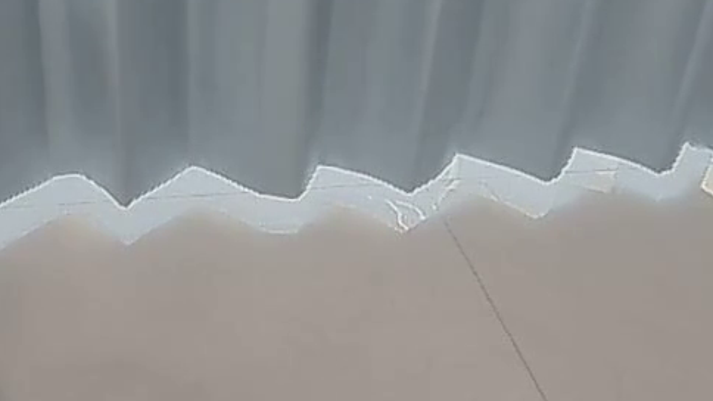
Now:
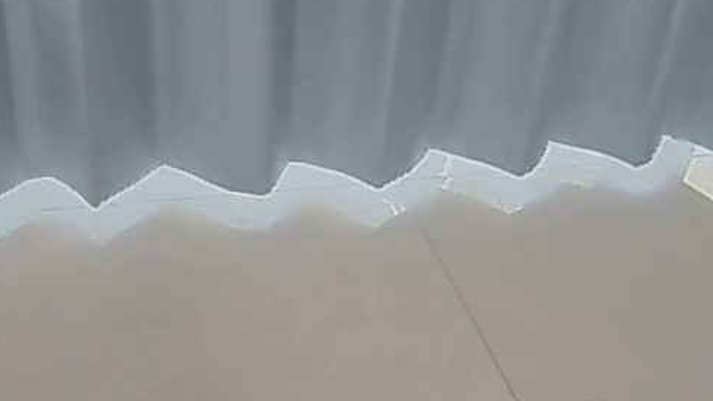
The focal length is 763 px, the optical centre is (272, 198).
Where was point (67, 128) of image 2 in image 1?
[98, 125]
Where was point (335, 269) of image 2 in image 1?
[363, 268]
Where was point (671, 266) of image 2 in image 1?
[692, 271]
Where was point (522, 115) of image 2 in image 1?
[551, 120]
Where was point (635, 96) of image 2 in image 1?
[661, 103]
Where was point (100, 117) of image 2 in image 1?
[133, 114]
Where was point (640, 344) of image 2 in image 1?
[663, 347]
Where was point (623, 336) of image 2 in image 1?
[647, 340]
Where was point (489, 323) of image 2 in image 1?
[517, 324]
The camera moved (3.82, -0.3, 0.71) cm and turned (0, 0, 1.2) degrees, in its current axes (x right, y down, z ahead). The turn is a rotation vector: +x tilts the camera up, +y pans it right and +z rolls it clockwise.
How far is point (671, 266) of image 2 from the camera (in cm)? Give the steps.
Match in image 1: (692, 271)
Lens distortion: too large to triangulate
Estimated depth ≈ 93.9 cm
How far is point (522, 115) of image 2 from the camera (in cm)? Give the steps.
Match in image 1: (551, 120)
Lens distortion: too large to triangulate
Estimated depth ≈ 104.5 cm
